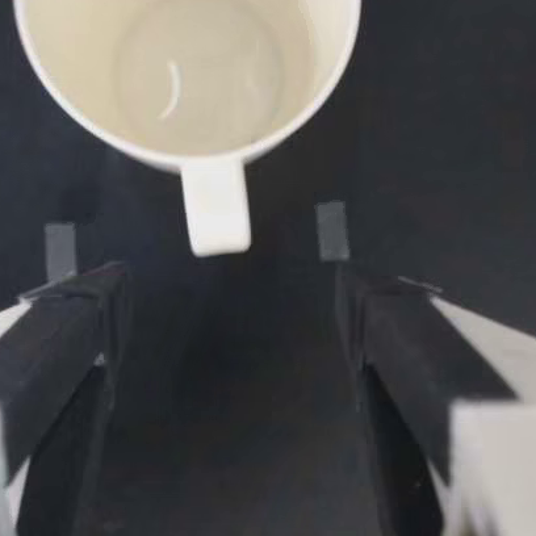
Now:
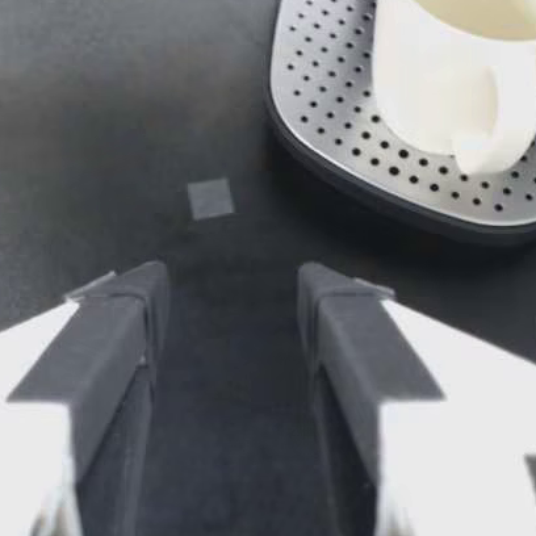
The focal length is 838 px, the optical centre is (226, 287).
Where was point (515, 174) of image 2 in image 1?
out of view
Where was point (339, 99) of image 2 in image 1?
out of view
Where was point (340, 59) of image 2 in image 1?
out of view
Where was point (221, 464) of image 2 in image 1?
out of view
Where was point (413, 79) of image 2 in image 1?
out of view
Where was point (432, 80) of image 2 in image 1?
out of view
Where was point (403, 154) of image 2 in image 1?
out of view
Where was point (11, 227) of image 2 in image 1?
out of view
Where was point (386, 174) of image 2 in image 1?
out of view
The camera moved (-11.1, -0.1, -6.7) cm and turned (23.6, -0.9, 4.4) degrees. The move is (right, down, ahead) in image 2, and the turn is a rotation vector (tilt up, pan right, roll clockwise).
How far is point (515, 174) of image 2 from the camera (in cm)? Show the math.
Same point in image 1: out of view, so can't triangulate
Depth by eye ≈ 35.1 cm
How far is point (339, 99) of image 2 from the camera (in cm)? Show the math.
Same point in image 1: out of view, so can't triangulate
Depth by eye ≈ 36.9 cm
